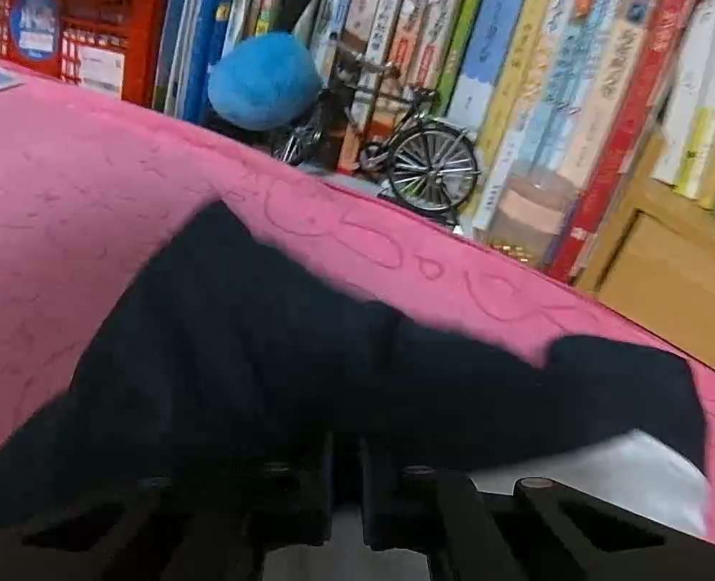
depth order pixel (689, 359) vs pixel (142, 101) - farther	pixel (142, 101)
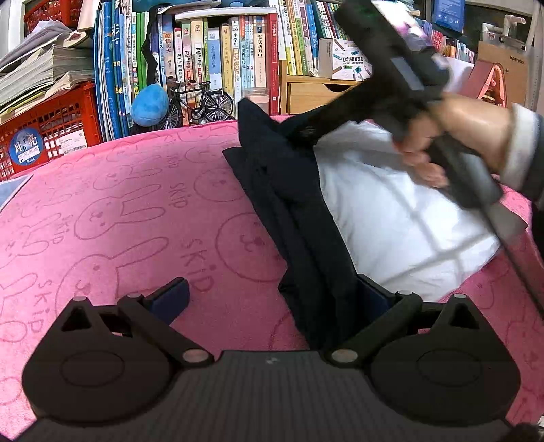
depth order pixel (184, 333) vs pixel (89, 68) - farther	pixel (89, 68)
